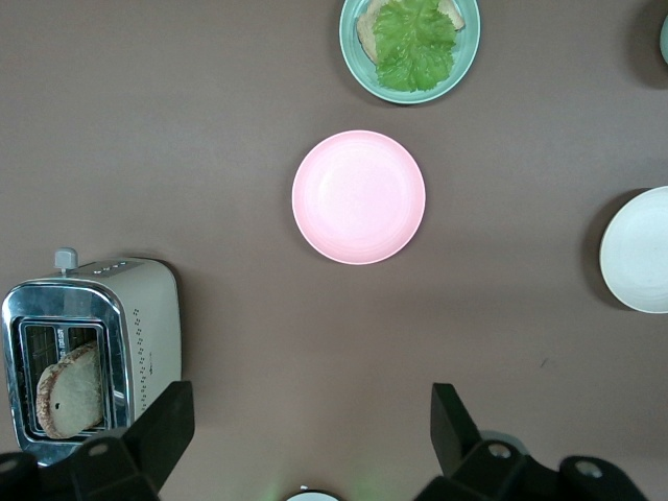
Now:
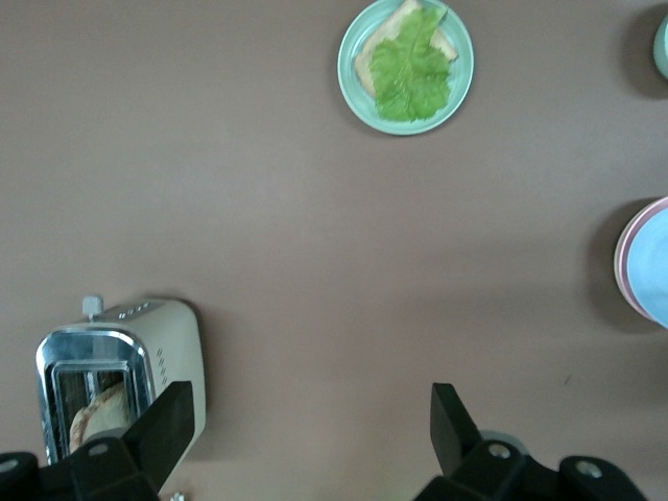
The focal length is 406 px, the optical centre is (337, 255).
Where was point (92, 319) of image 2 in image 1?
[65, 274]
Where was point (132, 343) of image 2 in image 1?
[106, 300]
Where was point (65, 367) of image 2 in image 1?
[33, 322]
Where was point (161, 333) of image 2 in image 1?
[138, 293]
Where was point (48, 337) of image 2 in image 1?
[16, 289]
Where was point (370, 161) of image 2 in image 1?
[365, 129]
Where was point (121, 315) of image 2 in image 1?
[96, 272]
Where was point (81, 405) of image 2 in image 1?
[50, 361]
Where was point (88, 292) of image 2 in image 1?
[61, 245]
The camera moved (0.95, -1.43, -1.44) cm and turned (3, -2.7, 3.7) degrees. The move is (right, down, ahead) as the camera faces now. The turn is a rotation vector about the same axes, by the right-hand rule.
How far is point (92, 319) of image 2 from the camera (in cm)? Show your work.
In image 1: (65, 274)
Lens distortion: small
Without the rotation = (65, 274) rotated by (-3, 2.7, -3.7) degrees = (93, 311)
Parallax in y = 311 − 319 = -8 px, too small to triangulate
Depth ≈ 53.5 cm
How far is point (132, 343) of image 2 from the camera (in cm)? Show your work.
In image 1: (106, 300)
Lens distortion: small
Without the rotation = (106, 300) rotated by (-3, 2.7, -3.7) degrees = (133, 334)
Parallax in y = 334 − 343 = -9 px, too small to triangulate
Depth ≈ 50.1 cm
